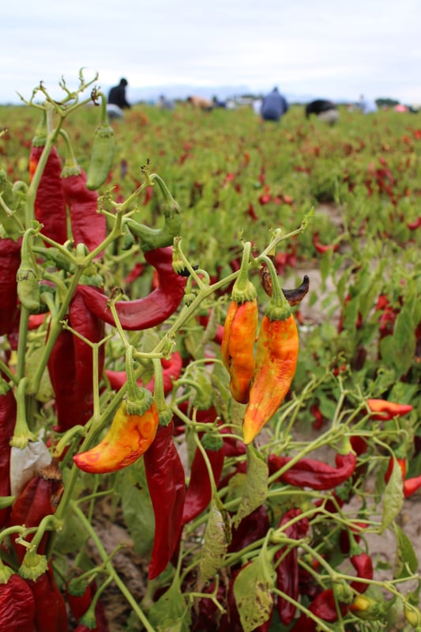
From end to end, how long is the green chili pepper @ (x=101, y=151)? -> 8 centimeters.
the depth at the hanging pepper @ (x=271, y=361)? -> 74 centimeters.
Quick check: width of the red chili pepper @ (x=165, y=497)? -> 3 centimeters.
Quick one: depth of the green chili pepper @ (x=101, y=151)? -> 86 centimeters.
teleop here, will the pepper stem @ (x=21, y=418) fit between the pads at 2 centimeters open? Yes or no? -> Yes.
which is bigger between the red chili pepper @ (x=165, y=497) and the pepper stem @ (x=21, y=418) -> The red chili pepper.
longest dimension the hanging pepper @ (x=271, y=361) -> 14 centimeters.
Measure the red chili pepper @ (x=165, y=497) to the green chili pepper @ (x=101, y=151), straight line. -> 31 centimeters.
